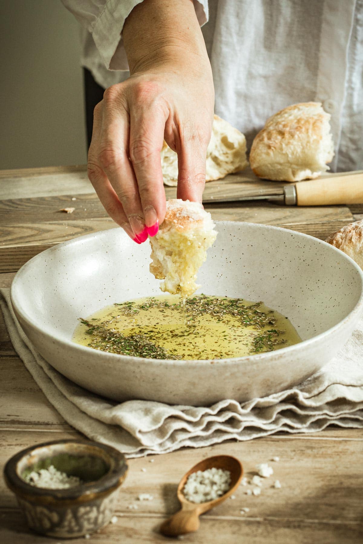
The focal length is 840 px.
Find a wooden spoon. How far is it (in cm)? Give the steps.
Position in the image: (196, 508)
Edge pixels: (168, 535), (234, 457)
Size in pixels = sqrt((234 - 168)^2 + (535 - 457)^2) = 102 px
Physical size ≈ 4.7 cm
Depth = focal length * physical size / size in pixels = 840 * 4.7 / 102 = 38.7 cm
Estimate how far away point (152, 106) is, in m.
0.500
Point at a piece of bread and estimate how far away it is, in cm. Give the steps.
Position in the image: (181, 246)
Edge pixels: (172, 293), (191, 202)
Size in pixels = sqrt((191 - 172)^2 + (293 - 202)^2) = 93 px
Physical size ≈ 5.9 cm
Depth = focal length * physical size / size in pixels = 840 * 5.9 / 93 = 53.3 cm
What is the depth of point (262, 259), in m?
0.606
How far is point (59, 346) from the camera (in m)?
0.437
